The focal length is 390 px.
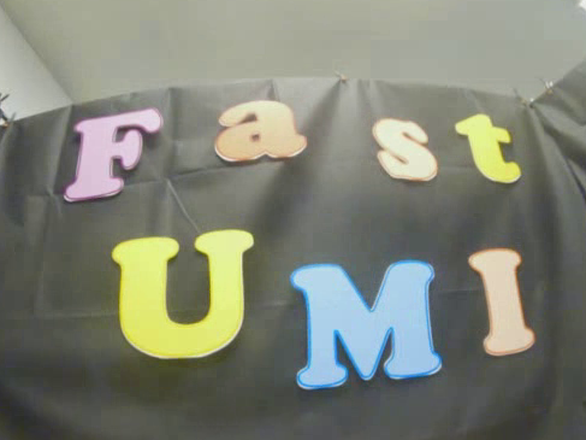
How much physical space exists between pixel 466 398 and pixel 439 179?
2.285 feet

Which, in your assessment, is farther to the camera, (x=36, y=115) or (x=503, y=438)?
(x=36, y=115)

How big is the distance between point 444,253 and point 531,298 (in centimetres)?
31.5

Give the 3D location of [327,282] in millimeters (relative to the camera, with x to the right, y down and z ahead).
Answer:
(85, 168, 913)

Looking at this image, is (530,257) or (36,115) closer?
(530,257)

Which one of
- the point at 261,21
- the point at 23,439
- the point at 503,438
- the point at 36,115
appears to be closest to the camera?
the point at 23,439

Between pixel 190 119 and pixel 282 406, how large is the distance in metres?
0.99

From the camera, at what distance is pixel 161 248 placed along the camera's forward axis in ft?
3.03

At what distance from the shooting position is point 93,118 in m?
1.18

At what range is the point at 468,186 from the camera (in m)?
1.11

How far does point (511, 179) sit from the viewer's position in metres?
1.15

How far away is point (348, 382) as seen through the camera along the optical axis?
0.81 metres

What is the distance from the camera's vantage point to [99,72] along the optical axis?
6.971 ft

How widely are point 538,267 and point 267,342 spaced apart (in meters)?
0.85

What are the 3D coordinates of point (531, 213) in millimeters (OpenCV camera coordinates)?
(778, -74, 1095)

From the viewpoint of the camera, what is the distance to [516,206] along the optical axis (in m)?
1.10

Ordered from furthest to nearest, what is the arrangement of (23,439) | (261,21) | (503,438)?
(261,21)
(503,438)
(23,439)

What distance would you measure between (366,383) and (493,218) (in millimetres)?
678

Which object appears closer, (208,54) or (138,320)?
(138,320)

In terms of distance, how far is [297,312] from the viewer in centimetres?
87.4

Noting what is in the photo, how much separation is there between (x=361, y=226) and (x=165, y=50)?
188.4 cm

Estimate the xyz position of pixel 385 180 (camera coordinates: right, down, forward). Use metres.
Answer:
(0.263, -0.136, 1.080)

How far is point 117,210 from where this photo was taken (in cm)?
98.3
